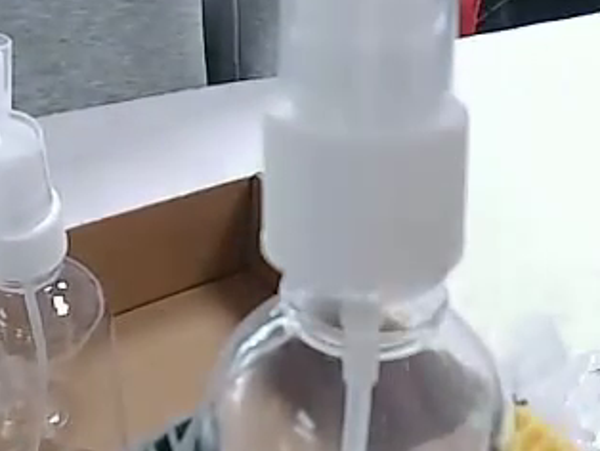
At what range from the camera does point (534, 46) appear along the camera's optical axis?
0.702 m

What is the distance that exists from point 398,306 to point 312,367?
14mm

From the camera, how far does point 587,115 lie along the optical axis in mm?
615

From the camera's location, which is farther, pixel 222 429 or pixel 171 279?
pixel 171 279

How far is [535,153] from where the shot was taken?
22.40 inches

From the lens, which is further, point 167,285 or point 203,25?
point 203,25

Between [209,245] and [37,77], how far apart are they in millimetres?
217

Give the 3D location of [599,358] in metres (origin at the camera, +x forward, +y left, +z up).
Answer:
(0.406, -0.142, -0.063)

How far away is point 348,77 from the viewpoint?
0.292ft

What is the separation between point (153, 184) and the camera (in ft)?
1.674

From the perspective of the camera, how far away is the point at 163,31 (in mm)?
576

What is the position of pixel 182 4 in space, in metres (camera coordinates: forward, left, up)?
(0.574, 0.077, 0.145)

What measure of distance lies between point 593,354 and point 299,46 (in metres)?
0.356

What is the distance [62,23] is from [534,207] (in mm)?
309

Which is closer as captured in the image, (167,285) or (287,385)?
(287,385)

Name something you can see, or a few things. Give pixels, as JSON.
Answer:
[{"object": "clear bottle", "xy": [356, 423]}]

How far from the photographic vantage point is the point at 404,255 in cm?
9.6

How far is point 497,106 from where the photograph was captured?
61.6cm
